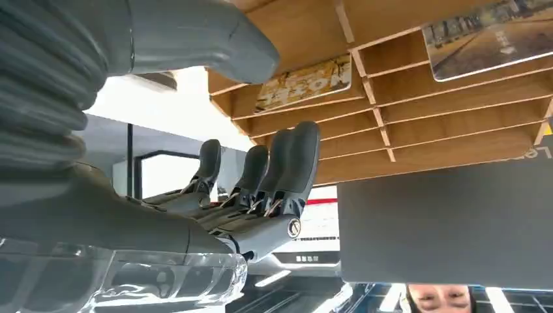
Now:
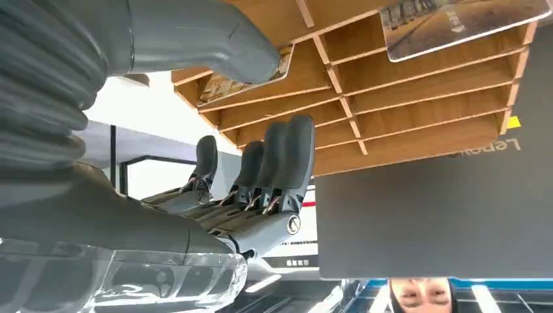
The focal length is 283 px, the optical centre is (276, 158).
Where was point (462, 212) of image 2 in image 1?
[489, 221]
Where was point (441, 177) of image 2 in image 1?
[467, 184]
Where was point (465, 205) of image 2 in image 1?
[492, 214]
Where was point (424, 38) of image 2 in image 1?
[471, 59]
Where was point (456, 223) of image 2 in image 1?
[483, 231]
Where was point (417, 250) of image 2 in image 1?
[441, 257]
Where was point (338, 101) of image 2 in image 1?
[370, 111]
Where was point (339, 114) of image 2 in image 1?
[370, 123]
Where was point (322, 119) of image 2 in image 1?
[352, 127]
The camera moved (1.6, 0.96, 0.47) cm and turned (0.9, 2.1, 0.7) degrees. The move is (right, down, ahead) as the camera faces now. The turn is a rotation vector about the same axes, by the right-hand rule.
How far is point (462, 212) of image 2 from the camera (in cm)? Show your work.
Match in image 1: (489, 221)
Lens distortion: small
Corrected for the turn = (489, 221) rotated by (-0.9, -2.1, -0.7) degrees = (475, 221)
Shift in x = 475 - 462 = 13 px
Pixels from centre = 475 - 276 = 199 px
Depth = (focal length * move right - pixels from centre * move ahead) / shift = (283 * 1.6 - 199 * 0.47) / 13 = (452.8 - 93.53) / 13 = 359.27 / 13 = 27.6 cm
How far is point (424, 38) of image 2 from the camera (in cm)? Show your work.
Match in image 1: (471, 59)
Lens distortion: small
Corrected for the turn = (471, 59) rotated by (-0.9, -2.1, -0.7) degrees = (454, 64)
Shift in x = 454 - 424 = 30 px
Pixels from centre = 454 - 276 = 178 px
Depth = (focal length * move right - pixels from centre * move ahead) / shift = (283 * 1.6 - 178 * 0.47) / 30 = (452.8 - 83.66) / 30 = 369.14 / 30 = 12.3 cm
